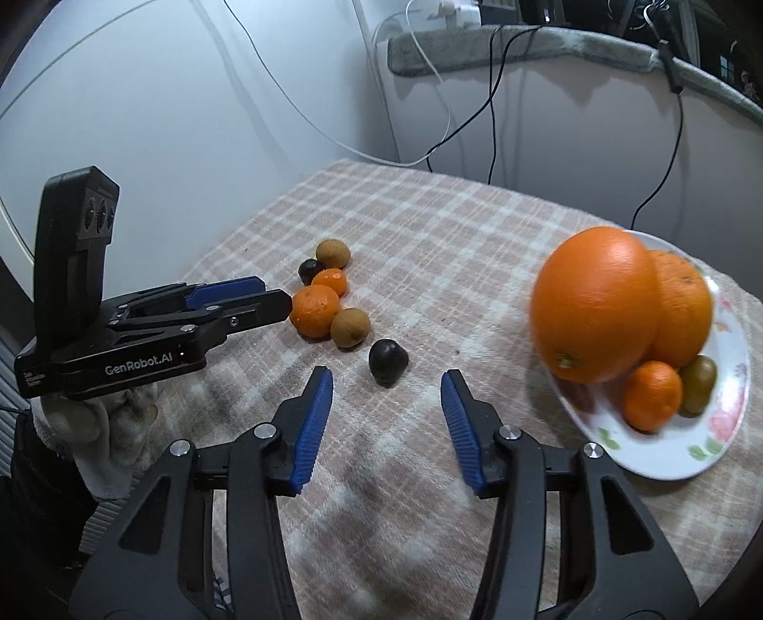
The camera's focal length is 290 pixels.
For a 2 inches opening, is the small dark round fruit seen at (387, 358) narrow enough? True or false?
True.

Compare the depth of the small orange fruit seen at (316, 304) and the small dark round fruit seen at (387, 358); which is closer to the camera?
The small dark round fruit.

